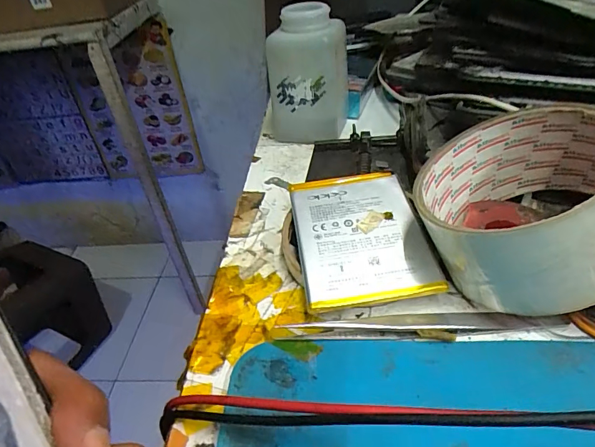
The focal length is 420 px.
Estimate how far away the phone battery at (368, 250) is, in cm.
21.5
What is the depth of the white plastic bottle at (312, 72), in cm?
32.0
